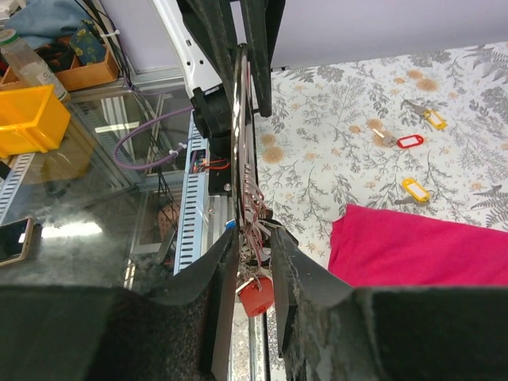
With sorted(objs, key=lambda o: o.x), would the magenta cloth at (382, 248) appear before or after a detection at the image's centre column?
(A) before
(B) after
B

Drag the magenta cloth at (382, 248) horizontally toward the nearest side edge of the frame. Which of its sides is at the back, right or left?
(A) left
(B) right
A

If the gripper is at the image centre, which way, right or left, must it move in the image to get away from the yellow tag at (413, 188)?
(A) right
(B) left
B

